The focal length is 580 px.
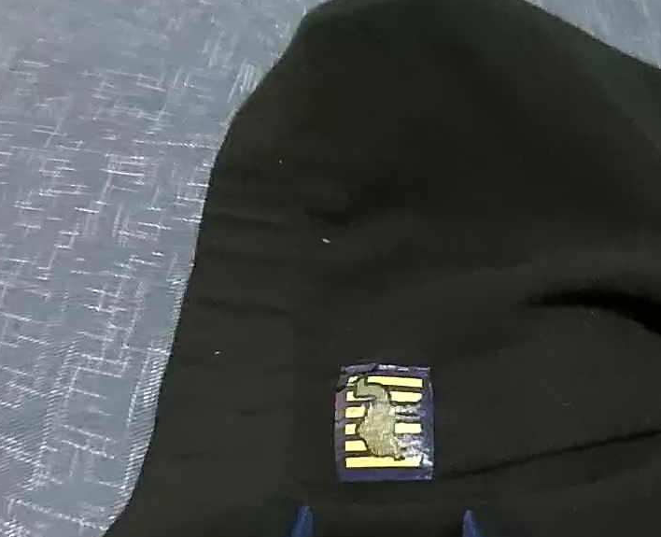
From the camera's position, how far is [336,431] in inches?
6.29

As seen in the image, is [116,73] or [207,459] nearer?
[207,459]

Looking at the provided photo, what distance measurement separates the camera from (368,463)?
153 mm

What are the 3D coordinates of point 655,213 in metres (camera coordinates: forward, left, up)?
(0.171, -0.108, 0.022)

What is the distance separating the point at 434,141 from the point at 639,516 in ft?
0.436

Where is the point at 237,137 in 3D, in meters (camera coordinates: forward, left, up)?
(0.202, 0.034, 0.048)

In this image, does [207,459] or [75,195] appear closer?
[207,459]

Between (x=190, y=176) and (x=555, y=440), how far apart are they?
17.2 centimetres

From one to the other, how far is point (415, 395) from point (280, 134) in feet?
0.314

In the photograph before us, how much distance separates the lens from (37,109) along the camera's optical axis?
253mm

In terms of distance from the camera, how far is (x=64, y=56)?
277mm

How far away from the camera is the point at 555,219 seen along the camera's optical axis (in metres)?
0.177

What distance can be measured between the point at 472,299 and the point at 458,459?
4.9 centimetres

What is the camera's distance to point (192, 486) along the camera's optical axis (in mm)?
156

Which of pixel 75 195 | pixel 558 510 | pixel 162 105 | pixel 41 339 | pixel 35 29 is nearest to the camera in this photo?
pixel 558 510

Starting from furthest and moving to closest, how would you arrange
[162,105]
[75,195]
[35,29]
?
1. [35,29]
2. [162,105]
3. [75,195]

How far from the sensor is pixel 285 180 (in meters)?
0.192

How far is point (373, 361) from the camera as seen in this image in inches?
6.69

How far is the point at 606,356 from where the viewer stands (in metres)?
0.163

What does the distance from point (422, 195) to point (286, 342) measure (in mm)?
64

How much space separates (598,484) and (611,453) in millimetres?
11

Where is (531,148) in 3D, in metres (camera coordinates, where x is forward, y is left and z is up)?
(0.175, -0.063, 0.040)

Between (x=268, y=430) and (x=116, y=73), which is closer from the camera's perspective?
(x=268, y=430)
